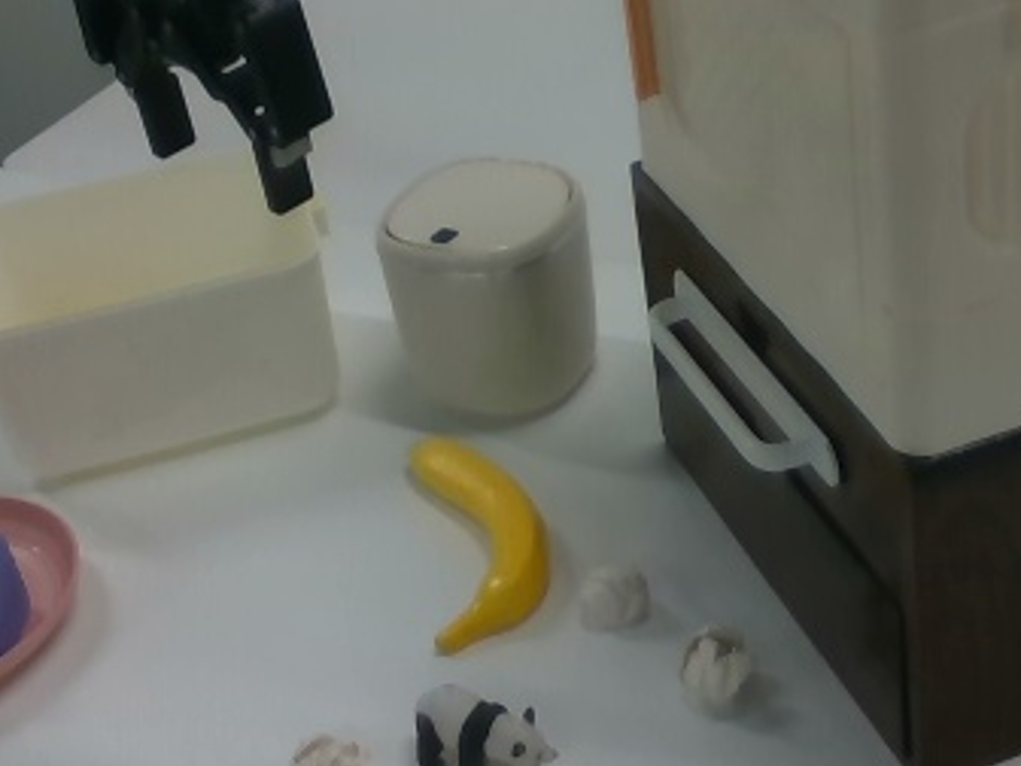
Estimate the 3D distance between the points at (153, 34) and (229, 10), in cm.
6.1
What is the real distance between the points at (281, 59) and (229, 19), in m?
0.03
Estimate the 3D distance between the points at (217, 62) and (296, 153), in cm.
5.1
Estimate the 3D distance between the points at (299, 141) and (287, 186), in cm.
2.1
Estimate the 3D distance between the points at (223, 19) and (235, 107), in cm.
4.0
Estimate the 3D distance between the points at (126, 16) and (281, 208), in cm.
10.6
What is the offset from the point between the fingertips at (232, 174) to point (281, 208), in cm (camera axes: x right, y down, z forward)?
2.8, 1.8, -3.8
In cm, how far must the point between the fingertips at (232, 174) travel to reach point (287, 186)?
5.8
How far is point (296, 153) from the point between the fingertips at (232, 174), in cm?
6.2
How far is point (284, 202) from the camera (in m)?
0.82
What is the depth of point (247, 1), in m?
0.77
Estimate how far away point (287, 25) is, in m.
0.76
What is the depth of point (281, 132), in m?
0.77
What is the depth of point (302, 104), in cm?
78.2
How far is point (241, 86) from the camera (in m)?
0.79
